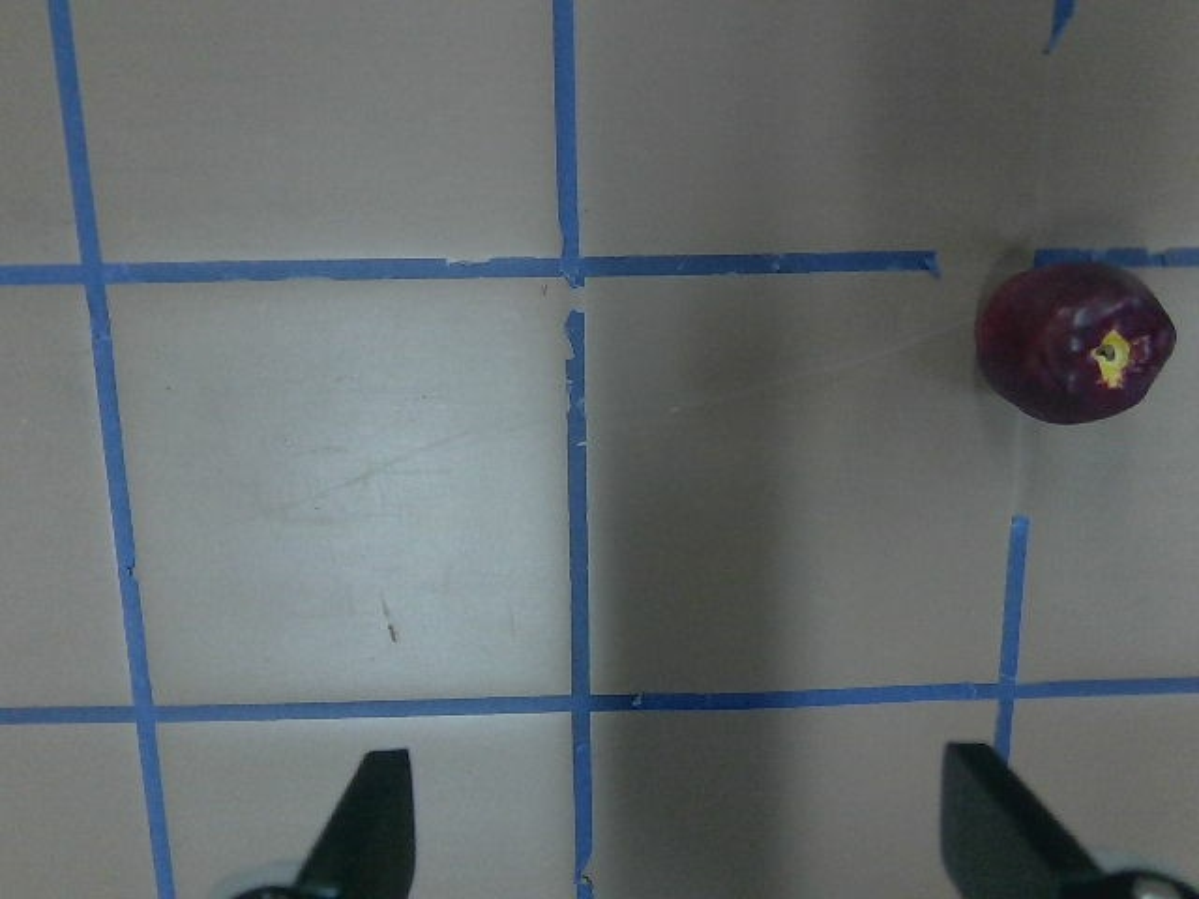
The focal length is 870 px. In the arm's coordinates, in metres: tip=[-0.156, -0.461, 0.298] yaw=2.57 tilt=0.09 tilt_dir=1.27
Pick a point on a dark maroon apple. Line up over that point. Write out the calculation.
Dark maroon apple: pixel (1072, 336)
Where the gripper would land: (615, 454)
Offset right in the image ≈ 0.201 m
Offset up in the image ≈ 0.064 m
Image right, in the arm's axes = (cos(yaw), sin(yaw)) = (cos(2.57), sin(2.57)) = (-0.841, 0.541)
Image up, in the arm's axes = (-sin(yaw), cos(yaw)) = (-0.541, -0.841)
Move = offset right * image right + offset up * image up = 0.201 * (-0.841, 0.541) + 0.064 * (-0.541, -0.841) = (-0.204, 0.055) m
Goal = tip + move = (-0.156, -0.461) + (-0.204, 0.055) = (-0.360, -0.406) m
Distance to move = sqrt((-0.204)^2 + 0.055^2) = 0.211 m
Lined up already (within 0.02 m)? 0.211 >= 0.02, so no
